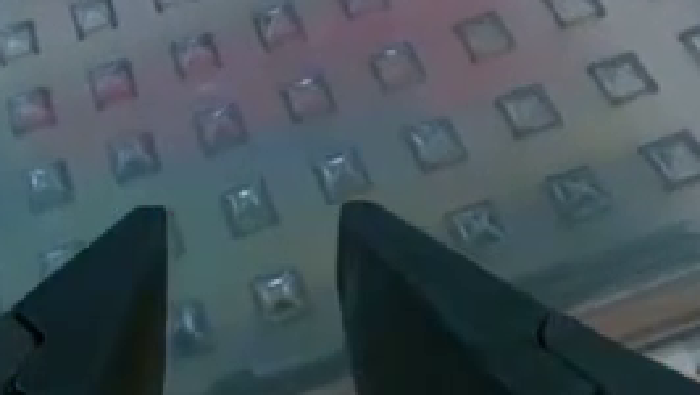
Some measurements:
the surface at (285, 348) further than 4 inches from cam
Yes.
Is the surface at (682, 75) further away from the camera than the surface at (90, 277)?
Yes.
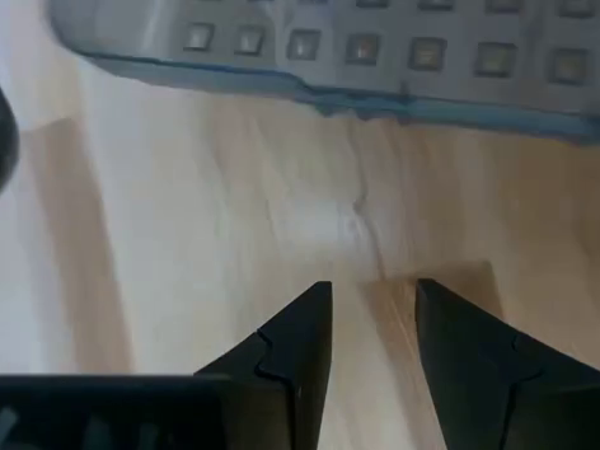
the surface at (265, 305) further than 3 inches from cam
Yes.
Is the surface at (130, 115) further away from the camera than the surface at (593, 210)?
Yes.
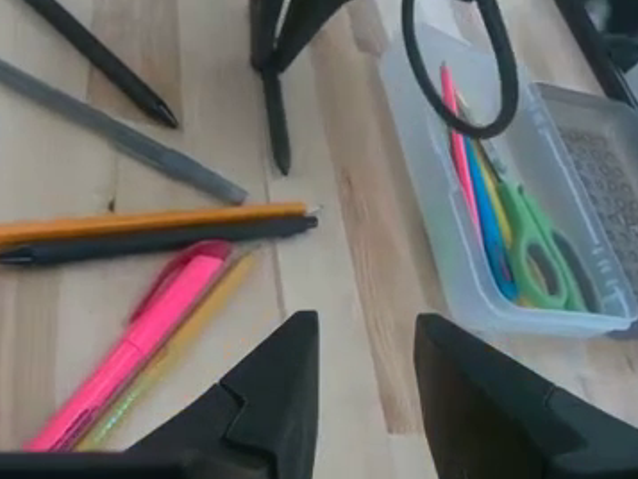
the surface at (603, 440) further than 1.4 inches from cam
Yes.
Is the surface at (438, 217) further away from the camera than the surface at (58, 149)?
Yes.
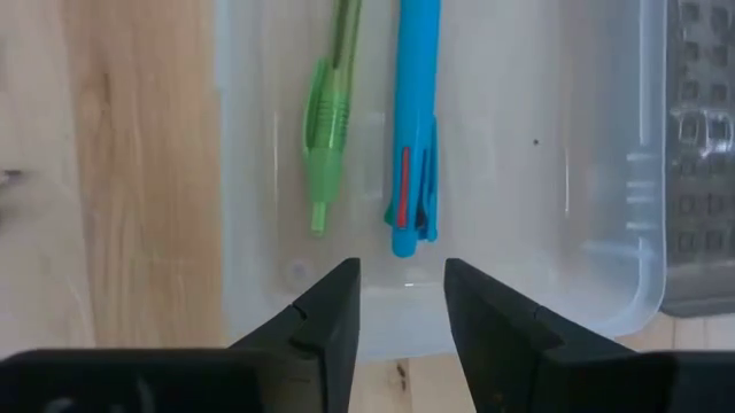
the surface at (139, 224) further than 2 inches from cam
Yes.
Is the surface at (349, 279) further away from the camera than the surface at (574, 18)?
No.
